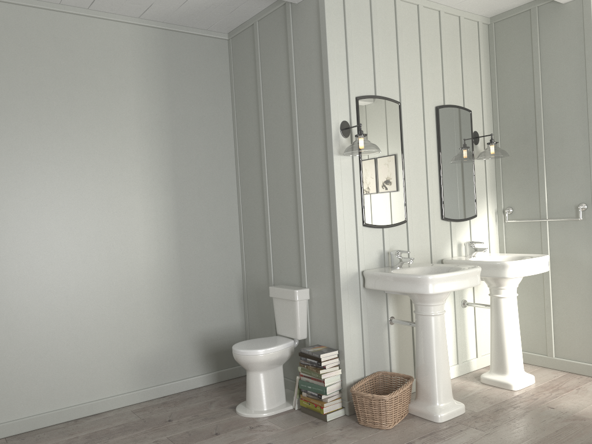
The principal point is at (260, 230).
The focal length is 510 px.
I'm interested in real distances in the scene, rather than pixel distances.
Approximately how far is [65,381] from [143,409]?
564 mm

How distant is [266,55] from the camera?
3.73 meters

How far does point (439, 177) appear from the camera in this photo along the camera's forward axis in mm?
3765

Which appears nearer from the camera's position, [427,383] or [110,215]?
[427,383]

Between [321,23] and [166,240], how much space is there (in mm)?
1853

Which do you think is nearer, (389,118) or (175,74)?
(389,118)

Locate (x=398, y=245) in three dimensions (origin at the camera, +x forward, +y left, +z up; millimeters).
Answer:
(3508, -946, -110)

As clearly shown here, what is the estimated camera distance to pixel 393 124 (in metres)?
3.48

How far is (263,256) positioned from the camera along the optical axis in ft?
12.9

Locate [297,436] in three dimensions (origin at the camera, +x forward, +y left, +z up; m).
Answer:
(2.96, -0.21, -1.20)

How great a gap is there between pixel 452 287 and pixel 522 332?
1.57 meters

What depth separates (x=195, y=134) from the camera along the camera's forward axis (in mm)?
3966

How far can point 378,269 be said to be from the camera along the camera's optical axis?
3.35 metres

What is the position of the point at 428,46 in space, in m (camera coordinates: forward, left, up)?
(3.72, -1.22, 1.34)

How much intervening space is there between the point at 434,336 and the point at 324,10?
6.94 ft

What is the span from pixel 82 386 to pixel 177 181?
1591 millimetres

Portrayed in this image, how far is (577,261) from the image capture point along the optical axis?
370 cm

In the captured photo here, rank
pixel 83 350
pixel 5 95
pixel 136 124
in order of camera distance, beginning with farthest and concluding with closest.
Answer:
pixel 136 124 > pixel 83 350 > pixel 5 95

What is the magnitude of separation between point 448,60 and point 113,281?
297 cm

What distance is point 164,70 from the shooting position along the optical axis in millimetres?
3832

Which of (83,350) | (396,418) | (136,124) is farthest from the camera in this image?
(136,124)

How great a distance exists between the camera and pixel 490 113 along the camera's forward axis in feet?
13.6
